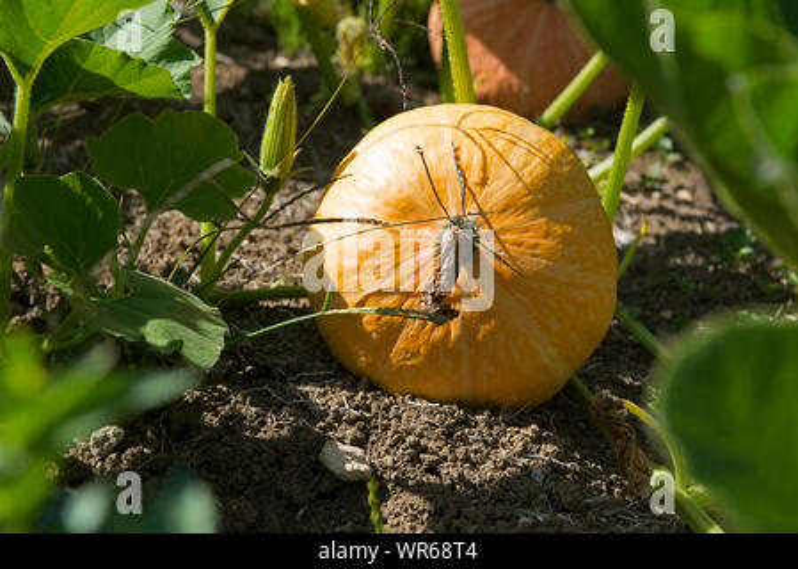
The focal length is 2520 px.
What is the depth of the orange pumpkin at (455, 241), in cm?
191.8
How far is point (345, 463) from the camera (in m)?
1.844
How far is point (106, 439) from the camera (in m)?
1.846
